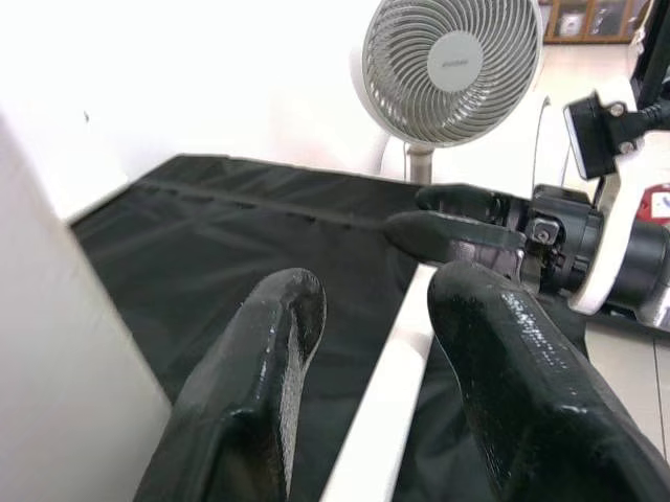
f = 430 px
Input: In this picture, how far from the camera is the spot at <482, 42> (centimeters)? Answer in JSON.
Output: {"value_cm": 55.2}
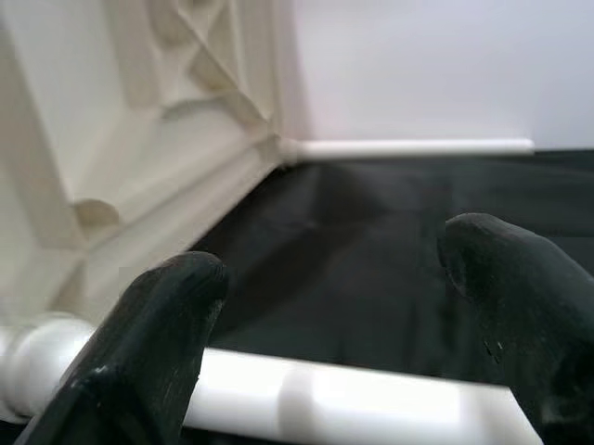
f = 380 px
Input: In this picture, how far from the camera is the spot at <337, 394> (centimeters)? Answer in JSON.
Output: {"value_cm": 13.4}
